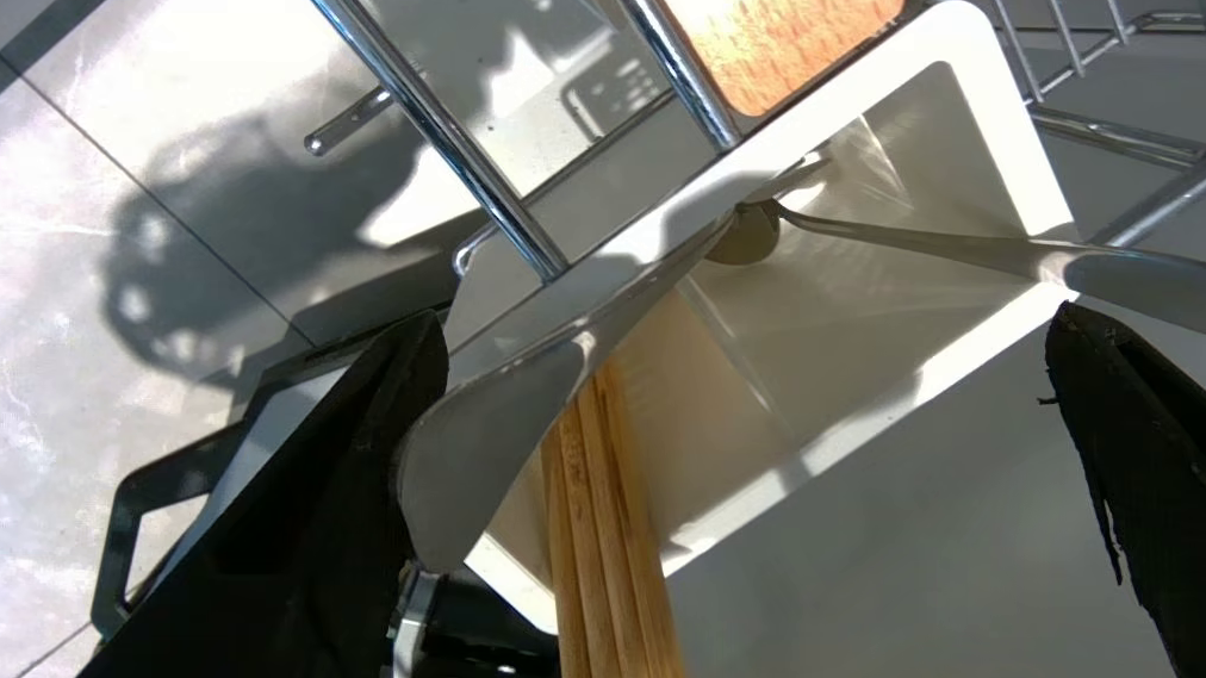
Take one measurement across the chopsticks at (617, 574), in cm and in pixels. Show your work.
Real span ≈ 2.6 cm
Endpoints: (552, 582), (661, 570)
Span in pixels = √((661 − 552)² + (582 − 570)²) = 110 px
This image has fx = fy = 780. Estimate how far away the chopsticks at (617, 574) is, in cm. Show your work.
Depth = focal length × real span / span in pixels = 780 × 2.6 / 110 = 18.4 cm
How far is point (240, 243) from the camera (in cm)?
68.1
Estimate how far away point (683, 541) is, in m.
0.193
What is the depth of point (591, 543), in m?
0.190
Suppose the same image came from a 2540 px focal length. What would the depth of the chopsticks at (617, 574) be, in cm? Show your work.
Depth = focal length × real span / span in pixels = 2540 × 2.6 / 110 = 60.0 cm
